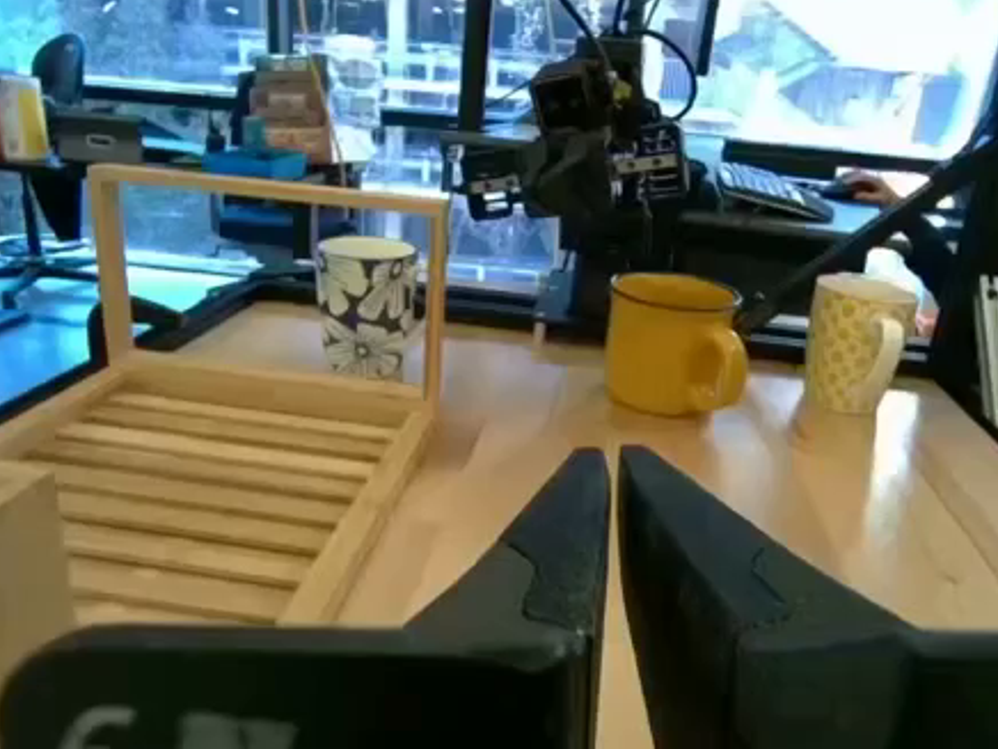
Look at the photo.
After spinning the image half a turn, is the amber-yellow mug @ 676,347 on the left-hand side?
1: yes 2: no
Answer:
1
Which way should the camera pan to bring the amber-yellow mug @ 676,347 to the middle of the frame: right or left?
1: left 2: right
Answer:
2
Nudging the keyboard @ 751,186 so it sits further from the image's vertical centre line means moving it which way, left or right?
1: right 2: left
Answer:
1
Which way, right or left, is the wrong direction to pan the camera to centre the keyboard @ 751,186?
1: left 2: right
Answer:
1
